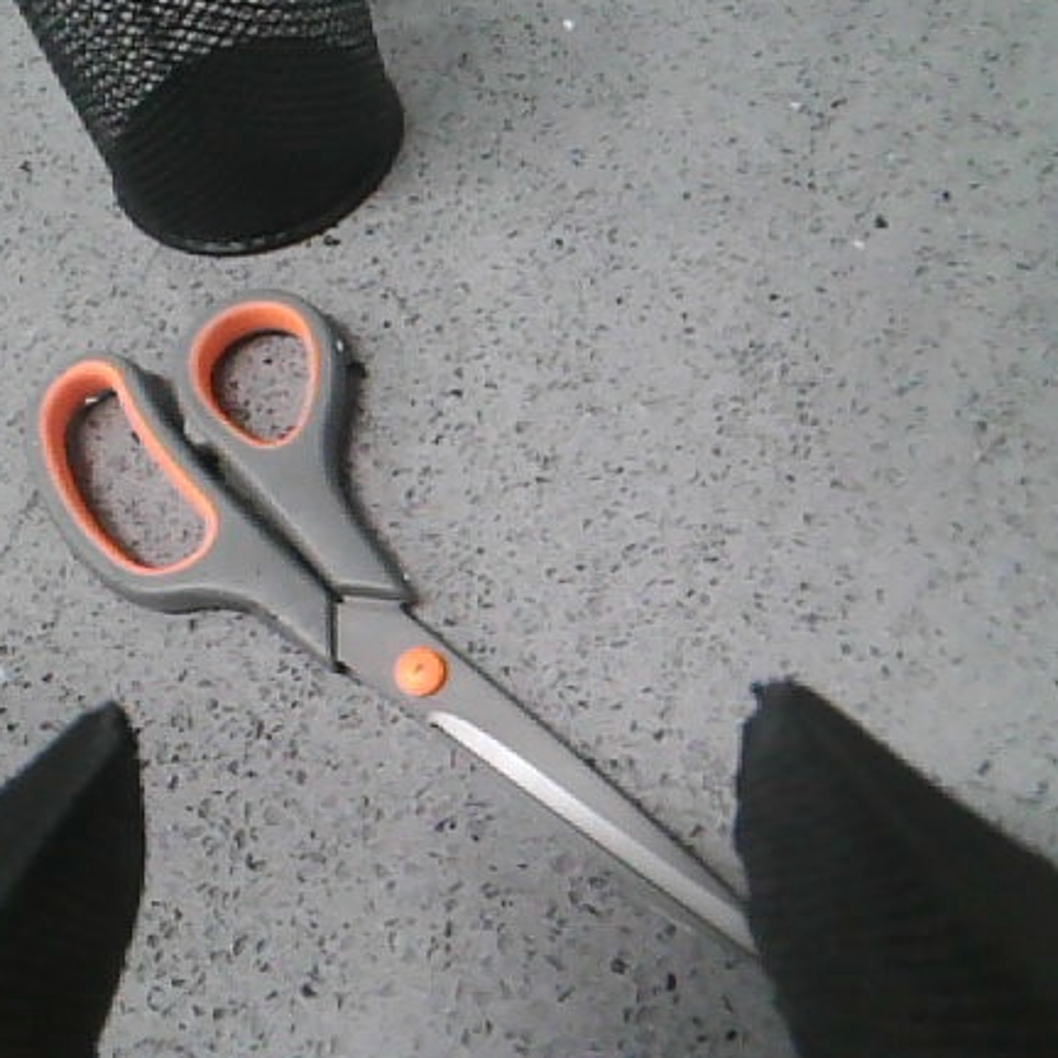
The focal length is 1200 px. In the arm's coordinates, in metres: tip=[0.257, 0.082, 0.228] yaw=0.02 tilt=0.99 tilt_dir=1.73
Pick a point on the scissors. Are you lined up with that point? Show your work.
Scissors: at (282, 552)
Going straight down, the gripper lands at: (591, 1009)
Gap right in the picture ≈ -0.055 m
Gap up in the picture ≈ 0.090 m
Picture right, in the arm's axes = (cos(yaw), sin(yaw)) = (cos(0.02), sin(0.02)) = (1.000, 0.020)
Picture up, in the arm's axes = (-sin(yaw), cos(yaw)) = (-0.020, 1.000)
Move = gap right × picture right + gap up × picture up = -0.055 × (1.000, 0.020) + 0.090 × (-0.020, 1.000) = (-0.057, 0.089) m
New position = tip + move = (0.257, 0.082) + (-0.057, 0.089) = (0.200, 0.171) m
Length of the move = √((-0.057)² + 0.089²) = 0.106 m
Lined up (within 0.02 m)? 0.106 ≥ 0.02, so no
